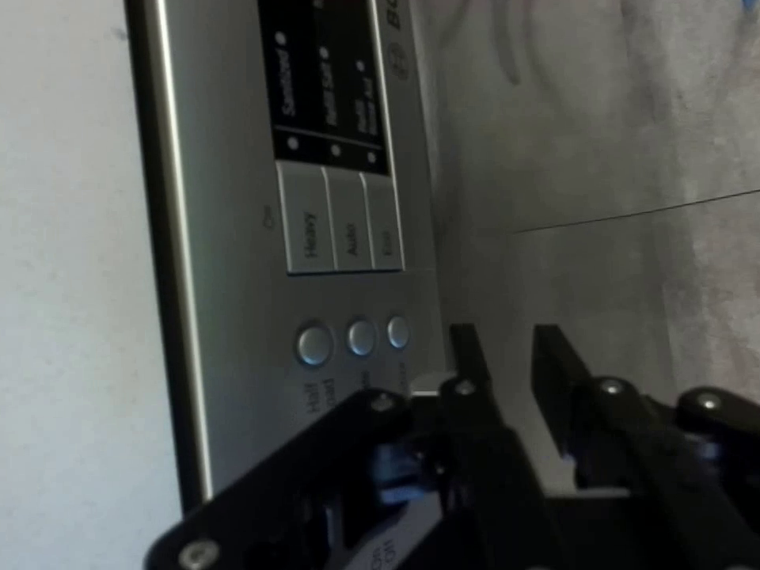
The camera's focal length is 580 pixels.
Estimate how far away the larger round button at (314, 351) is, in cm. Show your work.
Physical span ~ 1.0 cm
Opposite edges: (314, 326), (314, 366)
Span in pixels = 366 - 326 = 40 px
Depth = focal length * physical span / span in pixels = 580 * 1.0 / 40 = 14.5 cm
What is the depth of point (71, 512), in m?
0.102
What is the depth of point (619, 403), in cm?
12.0
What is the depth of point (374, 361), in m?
0.166
